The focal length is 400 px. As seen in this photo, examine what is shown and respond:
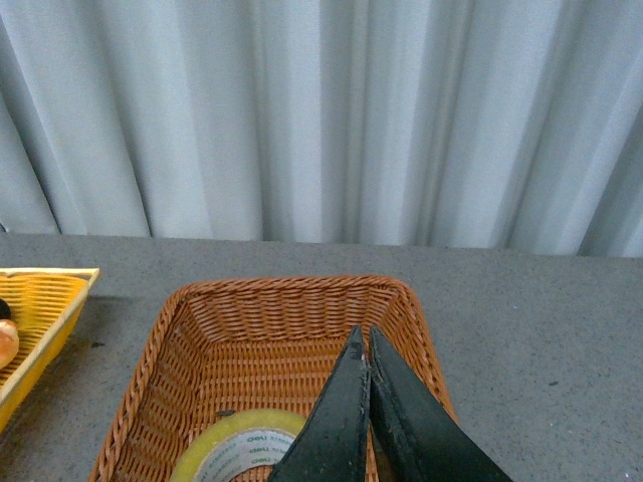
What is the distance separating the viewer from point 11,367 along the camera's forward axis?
0.393 m

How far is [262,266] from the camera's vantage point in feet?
1.829

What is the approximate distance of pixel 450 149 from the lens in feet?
1.842

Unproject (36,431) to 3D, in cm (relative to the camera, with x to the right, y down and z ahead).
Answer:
(-25.1, 16.3, 34.8)

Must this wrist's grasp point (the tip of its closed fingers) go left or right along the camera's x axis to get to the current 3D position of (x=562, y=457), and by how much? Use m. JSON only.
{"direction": "right", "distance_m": 0.191}

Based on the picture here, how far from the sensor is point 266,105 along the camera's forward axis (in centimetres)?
52.3

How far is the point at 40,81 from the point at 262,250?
13.39 inches

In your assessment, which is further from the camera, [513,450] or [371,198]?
[371,198]

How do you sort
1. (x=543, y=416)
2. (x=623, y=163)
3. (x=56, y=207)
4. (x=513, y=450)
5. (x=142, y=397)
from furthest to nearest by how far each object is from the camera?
(x=56, y=207)
(x=623, y=163)
(x=543, y=416)
(x=513, y=450)
(x=142, y=397)

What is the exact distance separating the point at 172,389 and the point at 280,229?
325mm

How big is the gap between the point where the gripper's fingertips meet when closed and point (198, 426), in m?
0.295

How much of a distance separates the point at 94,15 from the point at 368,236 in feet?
1.479

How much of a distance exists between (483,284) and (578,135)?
22.9 centimetres

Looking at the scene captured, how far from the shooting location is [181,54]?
0.457 m

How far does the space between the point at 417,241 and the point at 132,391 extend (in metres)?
0.453

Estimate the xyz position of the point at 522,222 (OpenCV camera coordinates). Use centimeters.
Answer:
(30.9, -3.6, 61.3)

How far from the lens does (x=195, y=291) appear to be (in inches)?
15.83

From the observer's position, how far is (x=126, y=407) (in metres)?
0.292

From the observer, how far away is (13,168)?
551 millimetres

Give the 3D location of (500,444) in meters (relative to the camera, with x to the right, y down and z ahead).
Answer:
(0.151, 0.169, 0.337)

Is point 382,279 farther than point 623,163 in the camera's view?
No

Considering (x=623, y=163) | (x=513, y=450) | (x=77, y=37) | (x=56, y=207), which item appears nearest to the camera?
(x=513, y=450)

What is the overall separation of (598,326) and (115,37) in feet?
2.183

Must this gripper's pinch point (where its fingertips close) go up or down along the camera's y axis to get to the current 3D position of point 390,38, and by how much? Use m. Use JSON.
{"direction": "up", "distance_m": 0.268}

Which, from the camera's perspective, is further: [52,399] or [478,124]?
[478,124]

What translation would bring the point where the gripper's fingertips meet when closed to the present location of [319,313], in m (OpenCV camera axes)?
(-0.010, 0.049, 0.320)

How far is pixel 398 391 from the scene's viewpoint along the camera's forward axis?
7.5cm
